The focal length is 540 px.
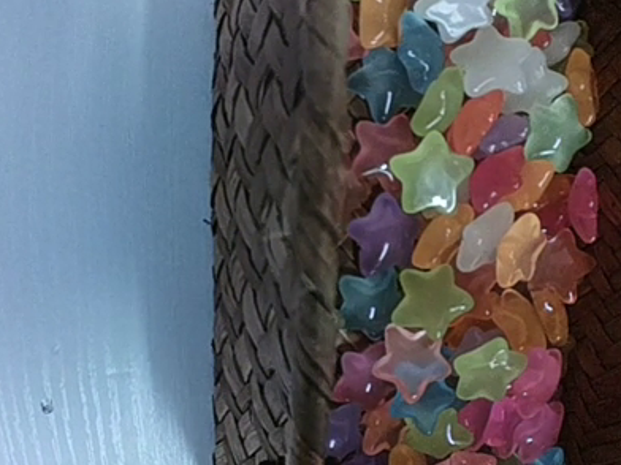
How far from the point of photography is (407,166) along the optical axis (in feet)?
0.433

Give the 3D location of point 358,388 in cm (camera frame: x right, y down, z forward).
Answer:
(1.3, 4.3, 14.4)

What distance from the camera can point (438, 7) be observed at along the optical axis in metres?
0.124

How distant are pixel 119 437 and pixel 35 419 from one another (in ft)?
0.077

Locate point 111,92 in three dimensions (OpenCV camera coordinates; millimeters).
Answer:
(-46, -32, 116)

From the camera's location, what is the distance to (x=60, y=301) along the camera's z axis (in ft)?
0.398

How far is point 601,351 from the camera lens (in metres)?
0.138

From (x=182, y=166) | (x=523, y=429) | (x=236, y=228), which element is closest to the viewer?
(x=236, y=228)

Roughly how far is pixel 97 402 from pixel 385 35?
0.120m

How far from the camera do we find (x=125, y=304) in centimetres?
12.7

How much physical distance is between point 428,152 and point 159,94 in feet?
0.220

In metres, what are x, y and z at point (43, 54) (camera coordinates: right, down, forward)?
(-0.062, -0.041, 0.109)

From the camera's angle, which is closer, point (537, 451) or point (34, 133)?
point (34, 133)

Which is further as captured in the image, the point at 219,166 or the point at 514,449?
the point at 514,449

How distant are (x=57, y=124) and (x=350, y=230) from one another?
7.7cm

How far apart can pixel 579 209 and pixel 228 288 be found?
0.098m

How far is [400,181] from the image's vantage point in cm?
13.5

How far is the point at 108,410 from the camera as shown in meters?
0.130

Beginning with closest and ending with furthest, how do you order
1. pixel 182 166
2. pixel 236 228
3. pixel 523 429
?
pixel 236 228 < pixel 182 166 < pixel 523 429

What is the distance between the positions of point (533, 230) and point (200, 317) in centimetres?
9.1

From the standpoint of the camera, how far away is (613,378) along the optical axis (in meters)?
0.132

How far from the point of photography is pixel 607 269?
0.136m

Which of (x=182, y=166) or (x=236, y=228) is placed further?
(x=182, y=166)
